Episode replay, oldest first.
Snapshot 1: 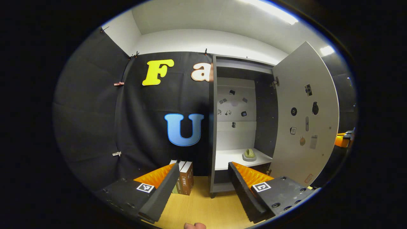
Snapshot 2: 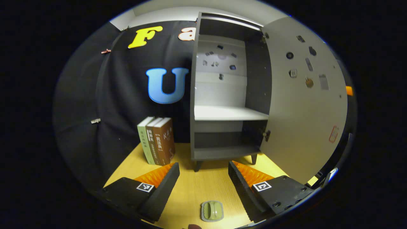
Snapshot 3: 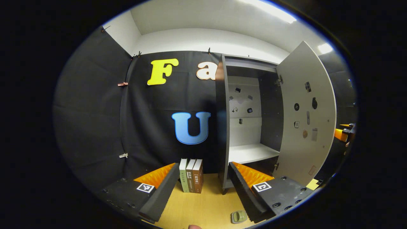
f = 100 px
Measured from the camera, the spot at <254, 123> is 0.74 m away.
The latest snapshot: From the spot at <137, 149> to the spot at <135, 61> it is 0.99 m.
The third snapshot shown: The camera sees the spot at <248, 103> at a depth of 0.75 m.
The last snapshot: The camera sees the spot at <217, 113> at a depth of 0.71 m.
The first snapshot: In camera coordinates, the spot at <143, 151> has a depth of 0.73 m.
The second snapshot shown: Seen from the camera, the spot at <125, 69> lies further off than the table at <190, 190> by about 0.23 m.
